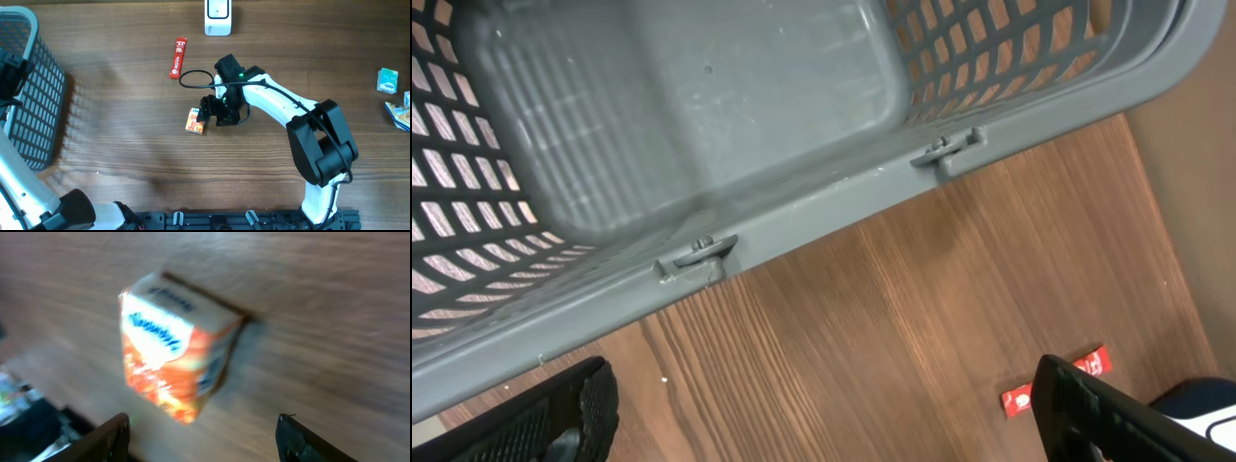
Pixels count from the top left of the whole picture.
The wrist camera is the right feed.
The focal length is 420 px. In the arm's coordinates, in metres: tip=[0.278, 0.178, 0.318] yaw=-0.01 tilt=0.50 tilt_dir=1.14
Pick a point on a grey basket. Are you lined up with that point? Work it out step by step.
Grey basket: at (797, 220)
Spot straight below the gripper: (751, 262)
Error right in the image ≈ 0.005 m
Error up in the image ≈ 0.038 m
Image right, in the arm's axes = (cos(yaw), sin(yaw)) = (cos(-0.01), sin(-0.01)) = (1.000, -0.010)
Image up, in the arm's axes = (-sin(yaw), cos(yaw)) = (0.010, 1.000)
Move = error right * image right + error up * image up = 0.005 * (1.000, -0.010) + 0.038 * (0.010, 1.000) = (0.005, 0.038) m
New position = tip + move = (0.278, 0.178) + (0.005, 0.038) = (0.283, 0.216) m
Length of the move = sqrt(0.005^2 + 0.038^2) = 0.038 m
Lined up (within 0.02 m)? 0.038 >= 0.02, so no
